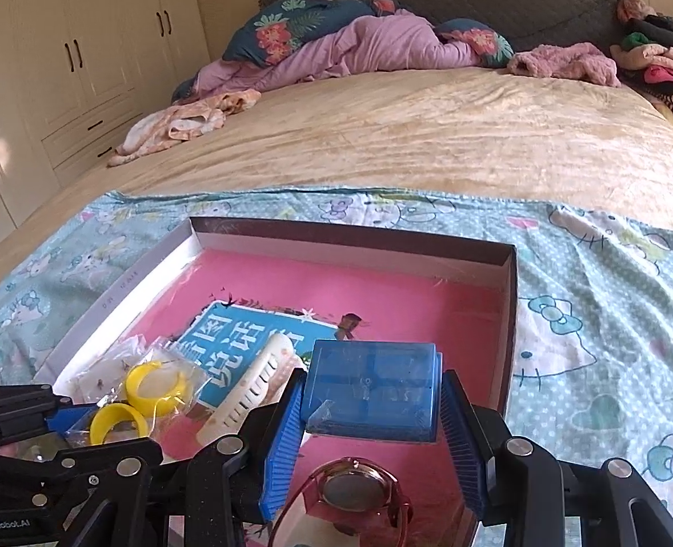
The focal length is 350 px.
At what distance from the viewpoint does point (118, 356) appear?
224 mm

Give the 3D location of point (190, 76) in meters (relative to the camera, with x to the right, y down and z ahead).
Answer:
(-1.207, -1.579, 2.324)

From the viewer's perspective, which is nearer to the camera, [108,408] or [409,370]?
[409,370]

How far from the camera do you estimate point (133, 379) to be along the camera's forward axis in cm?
16.8

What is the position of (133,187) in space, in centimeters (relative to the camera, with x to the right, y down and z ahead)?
(-42.4, -18.2, 62.8)

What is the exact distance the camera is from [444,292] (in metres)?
0.234

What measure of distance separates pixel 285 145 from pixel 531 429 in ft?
1.839

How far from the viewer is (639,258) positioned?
0.700ft

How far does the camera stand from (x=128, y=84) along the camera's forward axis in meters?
1.868

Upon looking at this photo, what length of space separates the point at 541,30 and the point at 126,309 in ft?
6.260

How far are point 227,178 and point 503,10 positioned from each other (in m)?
1.659

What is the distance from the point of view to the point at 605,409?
13.6 cm

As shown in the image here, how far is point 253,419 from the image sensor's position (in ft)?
0.298

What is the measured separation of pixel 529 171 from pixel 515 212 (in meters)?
0.126

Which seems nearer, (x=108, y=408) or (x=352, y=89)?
(x=108, y=408)

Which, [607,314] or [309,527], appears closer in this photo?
[309,527]

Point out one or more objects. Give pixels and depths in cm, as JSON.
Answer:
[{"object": "bed", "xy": [434, 127], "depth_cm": 53.6}, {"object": "blue translucent plastic case", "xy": [371, 394], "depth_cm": 10.1}, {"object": "red-strapped wristwatch", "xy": [345, 522], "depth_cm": 13.1}, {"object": "shallow pink-lined cardboard box", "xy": [508, 328], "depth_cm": 16.5}]

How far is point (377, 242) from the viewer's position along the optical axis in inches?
10.03
